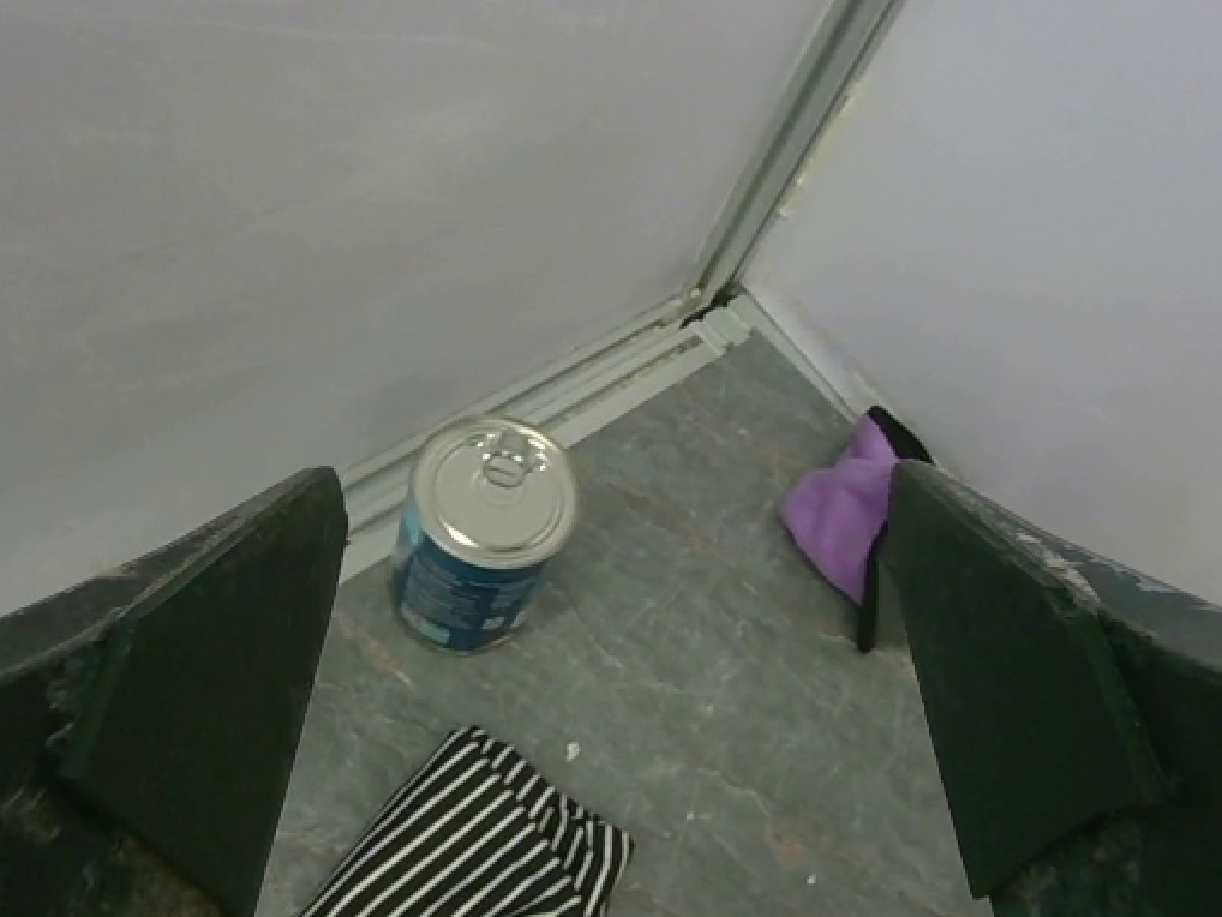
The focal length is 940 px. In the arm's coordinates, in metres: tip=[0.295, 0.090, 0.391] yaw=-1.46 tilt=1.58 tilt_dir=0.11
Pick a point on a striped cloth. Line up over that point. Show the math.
Striped cloth: at (476, 853)
Spot straight below the gripper: (359, 895)
Error right in the picture ≈ 0.050 m
Error up in the picture ≈ 0.021 m
Picture right, in the arm's axes = (cos(yaw), sin(yaw)) = (cos(-1.46), sin(-1.46)) = (0.111, -0.994)
Picture up, in the arm's axes = (-sin(yaw), cos(yaw)) = (0.994, 0.111)
Move = error right * picture right + error up * picture up = 0.050 * (0.111, -0.994) + 0.021 * (0.994, 0.111) = (0.026, -0.047) m
Goal = tip + move = (0.295, 0.090) + (0.026, -0.047) = (0.321, 0.043) m
Length of the move = sqrt(0.026^2 + (-0.047)^2) = 0.054 m
Lined up to begin with (within 0.02 m)? 0.054 >= 0.02, so no
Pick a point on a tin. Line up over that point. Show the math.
Tin: at (493, 505)
Spot straight below the gripper: (359, 895)
Error right in the picture ≈ 0.030 m
Error up in the picture ≈ 0.158 m
Picture right, in the arm's axes = (cos(yaw), sin(yaw)) = (cos(-1.46), sin(-1.46)) = (0.111, -0.994)
Picture up, in the arm's axes = (-sin(yaw), cos(yaw)) = (0.994, 0.111)
Move = error right * picture right + error up * picture up = 0.030 * (0.111, -0.994) + 0.158 * (0.994, 0.111) = (0.160, -0.012) m
Goal = tip + move = (0.295, 0.090) + (0.160, -0.012) = (0.455, 0.078) m
Length of the move = sqrt(0.160^2 + (-0.012)^2) = 0.160 m
Lined up to begin with (within 0.02 m)? 0.160 >= 0.02, so no
